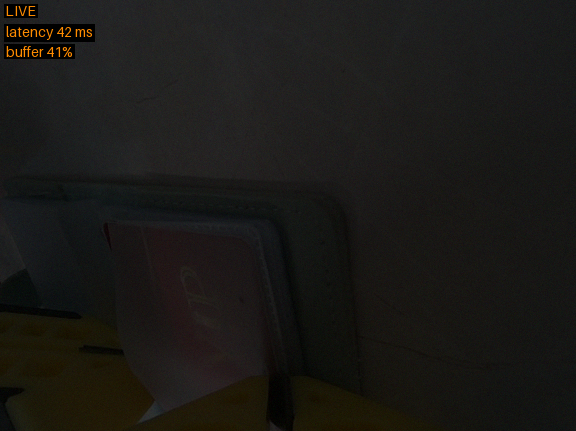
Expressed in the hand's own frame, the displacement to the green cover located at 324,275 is 0.3 inches right, 1.3 inches up and 0.1 inches back.
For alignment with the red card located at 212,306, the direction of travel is left.
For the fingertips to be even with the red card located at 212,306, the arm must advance 0.3 inches.
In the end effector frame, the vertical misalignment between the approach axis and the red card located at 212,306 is 0.8 inches up.
